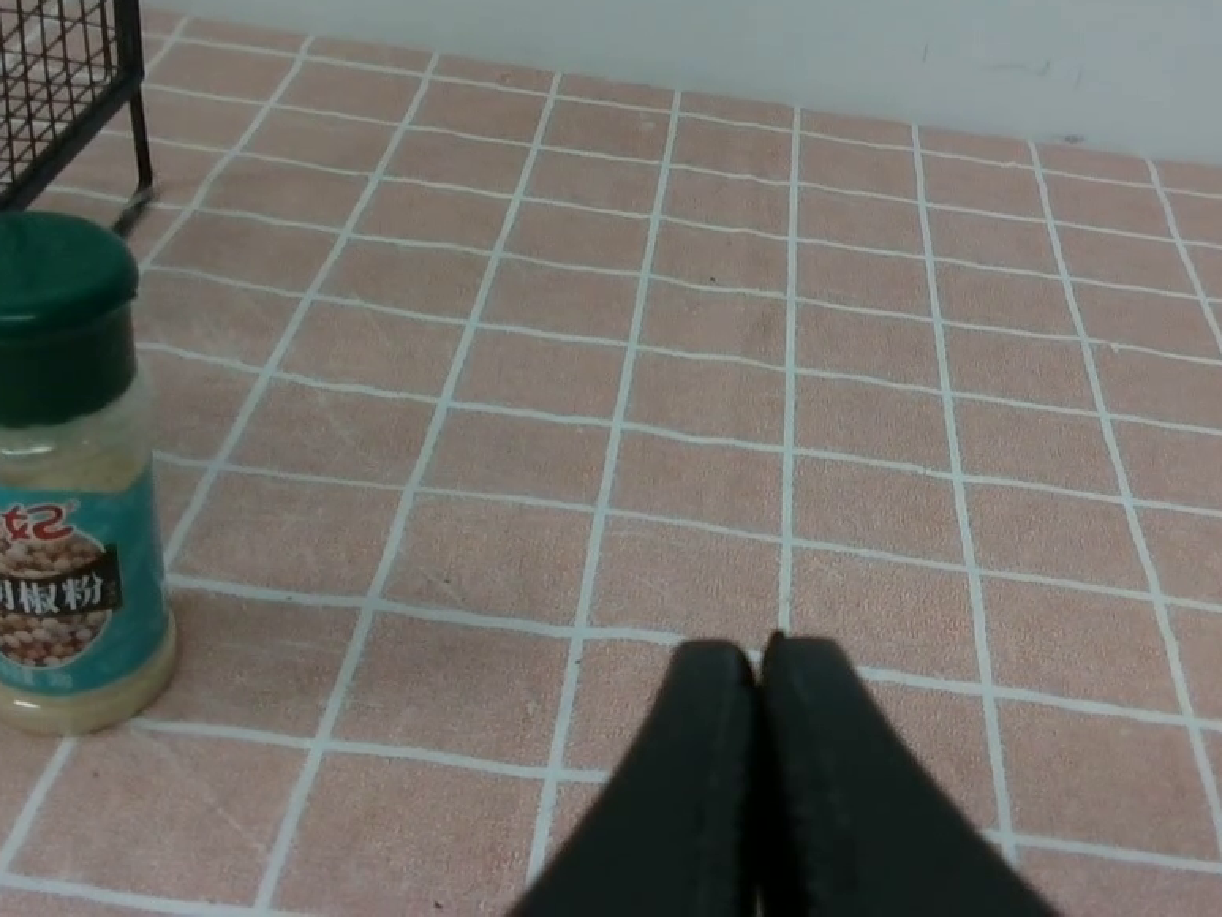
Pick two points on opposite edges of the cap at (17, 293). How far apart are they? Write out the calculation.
Real size ~ 3.8 cm
Edges: (17, 212), (17, 426)
Size in the image = 426 - 212 = 214 px
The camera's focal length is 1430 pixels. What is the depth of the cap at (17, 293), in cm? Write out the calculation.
Distance from the camera = focal length * real size / size in the image = 1430 * 3.8 / 214 = 25.4 cm
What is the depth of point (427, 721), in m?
0.31
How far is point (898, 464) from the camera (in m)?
0.41
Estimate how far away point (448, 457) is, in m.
0.38
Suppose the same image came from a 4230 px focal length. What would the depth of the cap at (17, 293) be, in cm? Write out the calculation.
Distance from the camera = focal length * real size / size in the image = 4230 * 3.8 / 214 = 75.1 cm
